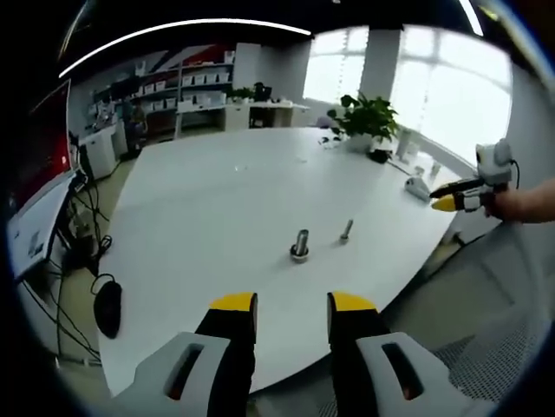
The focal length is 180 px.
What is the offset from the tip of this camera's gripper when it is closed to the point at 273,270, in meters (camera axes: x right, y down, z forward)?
(-0.026, 0.056, 0.197)

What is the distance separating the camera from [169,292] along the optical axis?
0.25m

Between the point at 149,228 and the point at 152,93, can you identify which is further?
the point at 152,93

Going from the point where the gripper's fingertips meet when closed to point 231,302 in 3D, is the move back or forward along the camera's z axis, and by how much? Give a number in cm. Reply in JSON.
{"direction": "back", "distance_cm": 3.7}

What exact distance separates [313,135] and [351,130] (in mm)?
327

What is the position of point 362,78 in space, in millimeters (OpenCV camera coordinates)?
(1184, -2139, 2217)

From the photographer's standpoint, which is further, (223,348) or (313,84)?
(313,84)

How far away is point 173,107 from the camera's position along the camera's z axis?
3.65 m

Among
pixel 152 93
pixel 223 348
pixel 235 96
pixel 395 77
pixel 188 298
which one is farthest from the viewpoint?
pixel 152 93

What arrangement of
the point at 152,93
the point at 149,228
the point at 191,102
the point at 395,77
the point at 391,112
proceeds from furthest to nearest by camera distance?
1. the point at 152,93
2. the point at 191,102
3. the point at 395,77
4. the point at 391,112
5. the point at 149,228

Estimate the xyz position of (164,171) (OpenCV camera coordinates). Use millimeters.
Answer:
(-480, -154, 577)

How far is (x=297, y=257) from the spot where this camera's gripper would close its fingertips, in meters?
0.21

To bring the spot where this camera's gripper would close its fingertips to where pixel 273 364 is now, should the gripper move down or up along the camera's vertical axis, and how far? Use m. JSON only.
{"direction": "down", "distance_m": 0.161}

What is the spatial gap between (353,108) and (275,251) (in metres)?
1.00

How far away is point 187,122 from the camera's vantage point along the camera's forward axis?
4.05 metres

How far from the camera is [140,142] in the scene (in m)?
2.93

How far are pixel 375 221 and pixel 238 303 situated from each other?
1.523 feet

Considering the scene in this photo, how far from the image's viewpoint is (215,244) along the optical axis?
1.153ft

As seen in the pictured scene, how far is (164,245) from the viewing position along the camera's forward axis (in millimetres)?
324

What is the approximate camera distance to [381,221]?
0.47 m

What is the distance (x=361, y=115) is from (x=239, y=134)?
0.71 meters

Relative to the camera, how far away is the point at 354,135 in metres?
0.91

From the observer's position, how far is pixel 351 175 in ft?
2.28

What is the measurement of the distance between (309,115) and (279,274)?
358.3 centimetres

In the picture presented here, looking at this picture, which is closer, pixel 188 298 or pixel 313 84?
pixel 188 298

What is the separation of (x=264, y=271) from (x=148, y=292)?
228 millimetres

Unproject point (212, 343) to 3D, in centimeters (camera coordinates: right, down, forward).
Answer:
(-3.0, 5.2, 5.4)
